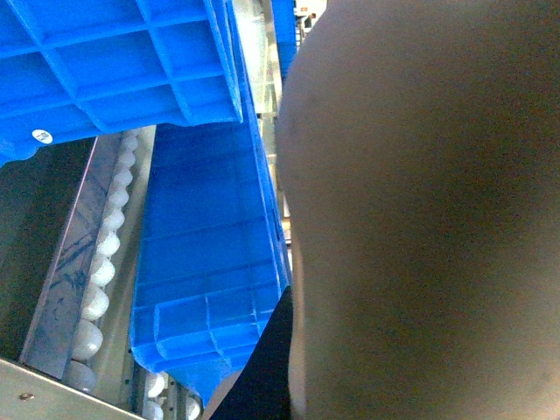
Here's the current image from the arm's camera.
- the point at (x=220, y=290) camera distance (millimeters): 339
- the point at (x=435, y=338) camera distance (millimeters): 53
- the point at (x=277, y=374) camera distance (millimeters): 76
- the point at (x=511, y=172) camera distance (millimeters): 44
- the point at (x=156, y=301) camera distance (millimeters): 335
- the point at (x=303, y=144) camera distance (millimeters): 56
